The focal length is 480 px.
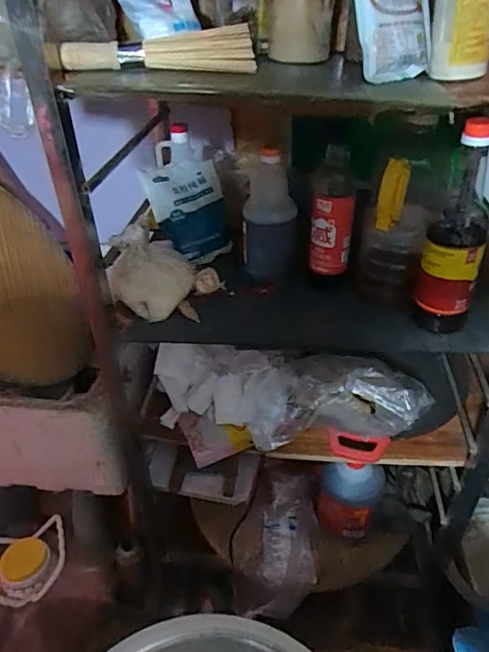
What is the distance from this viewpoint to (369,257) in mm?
736

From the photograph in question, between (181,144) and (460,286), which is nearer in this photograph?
(460,286)

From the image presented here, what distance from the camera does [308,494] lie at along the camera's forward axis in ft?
3.77

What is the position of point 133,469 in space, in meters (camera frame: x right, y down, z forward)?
(-0.222, 0.286, 0.964)

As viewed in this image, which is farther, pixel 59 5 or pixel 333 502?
pixel 333 502

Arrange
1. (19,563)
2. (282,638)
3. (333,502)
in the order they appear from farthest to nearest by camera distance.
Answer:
1. (333,502)
2. (19,563)
3. (282,638)

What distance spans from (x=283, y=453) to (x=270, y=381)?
0.14 metres

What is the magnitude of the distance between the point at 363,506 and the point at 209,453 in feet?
1.13

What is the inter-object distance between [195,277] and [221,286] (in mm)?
45

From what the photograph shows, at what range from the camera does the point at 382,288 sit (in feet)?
2.41

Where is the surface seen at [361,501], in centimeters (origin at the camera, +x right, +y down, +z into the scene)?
(24.2, 36.3, 100.2)

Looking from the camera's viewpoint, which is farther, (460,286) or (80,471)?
(80,471)

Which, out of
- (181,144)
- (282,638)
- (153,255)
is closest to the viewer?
(282,638)

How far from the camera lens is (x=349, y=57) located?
2.175 ft

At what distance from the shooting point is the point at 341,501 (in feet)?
3.31

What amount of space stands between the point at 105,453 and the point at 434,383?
63.6cm

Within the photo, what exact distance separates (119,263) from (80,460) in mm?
410

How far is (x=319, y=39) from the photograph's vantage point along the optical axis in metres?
0.65

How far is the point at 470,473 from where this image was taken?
2.963 ft

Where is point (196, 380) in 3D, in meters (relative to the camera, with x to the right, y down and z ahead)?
(-0.098, 0.112, 0.993)

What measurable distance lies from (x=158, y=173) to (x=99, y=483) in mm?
599

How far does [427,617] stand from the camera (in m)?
1.08

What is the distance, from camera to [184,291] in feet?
2.43
